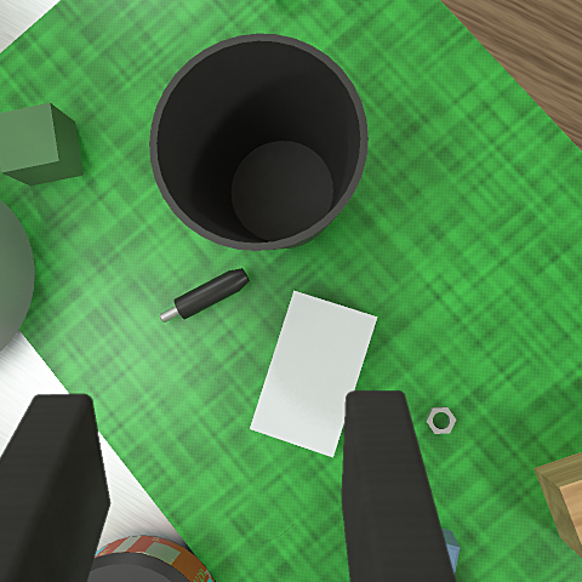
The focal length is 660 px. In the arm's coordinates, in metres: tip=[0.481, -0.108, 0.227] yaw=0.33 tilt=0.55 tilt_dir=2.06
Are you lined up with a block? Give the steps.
Block: pixel (313, 372)
Going straight down, the gripper lands at: (309, 370)
Offset right in the picture ≈ 0.002 m
Offset up in the picture ≈ -0.001 m
Picture right, in the arm's axes = (cos(yaw), sin(yaw)) = (cos(0.33), sin(0.33)) = (0.946, 0.324)
Picture up, in the arm's axes = (-sin(yaw), cos(yaw)) = (-0.324, 0.946)
Move = offset right * picture right + offset up * picture up = 0.002 * (0.946, 0.324) + (-0.001) * (-0.324, 0.946) = (0.002, 0.000) m
Goal = tip + move = (0.481, -0.108) + (0.002, 0.000) = (0.483, -0.108) m
Length of the move = sqrt(0.002^2 + 0.000^2) = 0.002 m
Lined up (within 0.02 m)? 0.002 < 0.02, so yes
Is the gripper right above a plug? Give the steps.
Plug: pixel (206, 295)
Going straight down, the gripper lands at: (309, 370)
Offset right in the picture ≈ -0.053 m
Offset up in the picture ≈ 0.038 m
Picture right, in the arm's axes = (cos(yaw), sin(yaw)) = (cos(0.33), sin(0.33)) = (0.946, 0.324)
Picture up, in the arm's axes = (-sin(yaw), cos(yaw)) = (-0.324, 0.946)
Move = offset right * picture right + offset up * picture up = -0.053 * (0.946, 0.324) + 0.038 * (-0.324, 0.946) = (-0.062, 0.019) m
Goal = tip + move = (0.481, -0.108) + (-0.062, 0.019) = (0.419, -0.089) m
Length of the move = sqrt((-0.062)^2 + 0.019^2) = 0.065 m
Lined up (within 0.02 m)? 0.065 >= 0.02, so no
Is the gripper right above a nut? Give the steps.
Nut: pixel (449, 423)
Going straight down, the gripper lands at: (309, 370)
Offset right in the picture ≈ 0.069 m
Offset up in the picture ≈ -0.028 m
Picture right, in the arm's axes = (cos(yaw), sin(yaw)) = (cos(0.33), sin(0.33)) = (0.946, 0.324)
Picture up, in the arm's axes = (-sin(yaw), cos(yaw)) = (-0.324, 0.946)
Move = offset right * picture right + offset up * picture up = 0.069 * (0.946, 0.324) + (-0.028) * (-0.324, 0.946) = (0.074, -0.004) m
Goal = tip + move = (0.481, -0.108) + (0.074, -0.004) = (0.555, -0.112) m
Length of the move = sqrt(0.074^2 + (-0.004)^2) = 0.074 m
Lined up (within 0.02 m)? 0.074 >= 0.02, so no
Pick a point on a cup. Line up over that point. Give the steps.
Cup: pixel (258, 142)
Going straight down, the gripper lands at: (309, 370)
Offset right in the picture ≈ -0.026 m
Offset up in the picture ≈ 0.119 m
Picture right, in the arm's axes = (cos(yaw), sin(yaw)) = (cos(0.33), sin(0.33)) = (0.946, 0.324)
Picture up, in the arm's axes = (-sin(yaw), cos(yaw)) = (-0.324, 0.946)
Move = offset right * picture right + offset up * picture up = -0.026 * (0.946, 0.324) + 0.119 * (-0.324, 0.946) = (-0.063, 0.104) m
Goal = tip + move = (0.481, -0.108) + (-0.063, 0.104) = (0.418, -0.004) m
Length of the move = sqrt((-0.063)^2 + 0.104^2) = 0.122 m
Lined up to begin with (within 0.02 m)? 0.122 >= 0.02, so no
